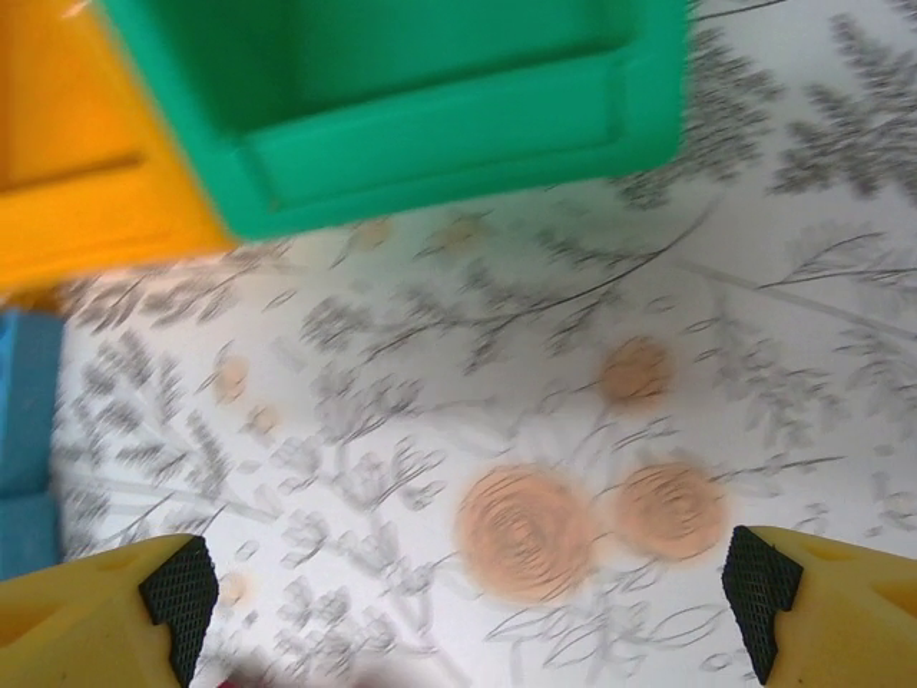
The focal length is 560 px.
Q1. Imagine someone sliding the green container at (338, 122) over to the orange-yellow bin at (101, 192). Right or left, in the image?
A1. left

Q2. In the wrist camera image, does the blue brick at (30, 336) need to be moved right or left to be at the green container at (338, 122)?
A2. right

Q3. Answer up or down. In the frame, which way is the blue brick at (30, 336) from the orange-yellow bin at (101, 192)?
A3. down

